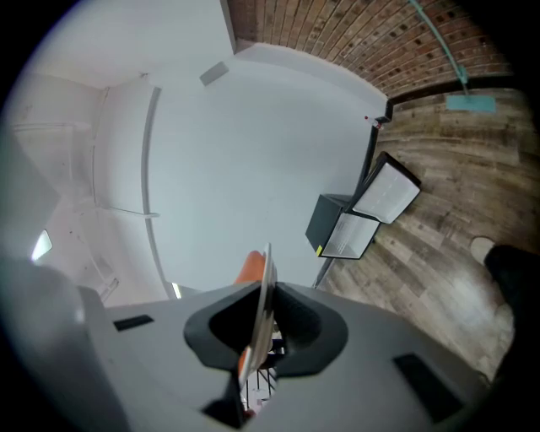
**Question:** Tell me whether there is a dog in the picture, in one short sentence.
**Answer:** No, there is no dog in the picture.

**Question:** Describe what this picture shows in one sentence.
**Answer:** A sideways fisheye view from a gripper shows a room with a large white wall, a patch of brick wall, a wood-look floor, and a black box-like object with two pale panels standing by the wall.

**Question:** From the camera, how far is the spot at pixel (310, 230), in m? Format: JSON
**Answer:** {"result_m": 1.11}

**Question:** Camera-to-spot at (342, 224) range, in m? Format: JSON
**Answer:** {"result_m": 1.01}

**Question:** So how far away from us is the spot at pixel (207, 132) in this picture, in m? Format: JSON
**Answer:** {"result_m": 0.83}

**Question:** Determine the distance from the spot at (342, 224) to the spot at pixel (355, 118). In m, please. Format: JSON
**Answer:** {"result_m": 0.96}

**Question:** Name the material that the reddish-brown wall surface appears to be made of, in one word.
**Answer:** Brick

